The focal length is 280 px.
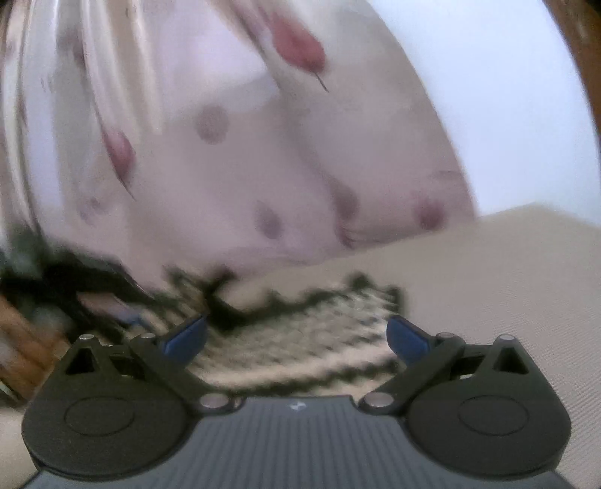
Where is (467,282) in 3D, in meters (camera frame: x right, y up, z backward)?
(0.204, -0.032, -0.303)

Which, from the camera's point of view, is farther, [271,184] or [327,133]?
[271,184]

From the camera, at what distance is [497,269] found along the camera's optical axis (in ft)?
0.98

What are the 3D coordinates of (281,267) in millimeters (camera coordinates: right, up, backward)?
(-42, -22, -568)

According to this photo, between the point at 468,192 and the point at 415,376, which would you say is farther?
the point at 468,192

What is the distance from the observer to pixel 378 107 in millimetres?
393

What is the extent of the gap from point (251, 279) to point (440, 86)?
1.720ft

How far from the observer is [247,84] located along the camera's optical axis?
1.404 ft

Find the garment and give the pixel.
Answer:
[319, 324]

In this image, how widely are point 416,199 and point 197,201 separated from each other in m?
0.41

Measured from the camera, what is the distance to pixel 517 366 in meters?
0.06

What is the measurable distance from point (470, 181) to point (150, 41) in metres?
0.71

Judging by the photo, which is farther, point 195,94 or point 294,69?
point 195,94

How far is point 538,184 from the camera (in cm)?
40.0

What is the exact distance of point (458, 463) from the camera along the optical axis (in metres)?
0.04

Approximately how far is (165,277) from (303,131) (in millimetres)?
470

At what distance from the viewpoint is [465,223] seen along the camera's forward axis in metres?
0.45

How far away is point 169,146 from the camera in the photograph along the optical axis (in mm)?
480
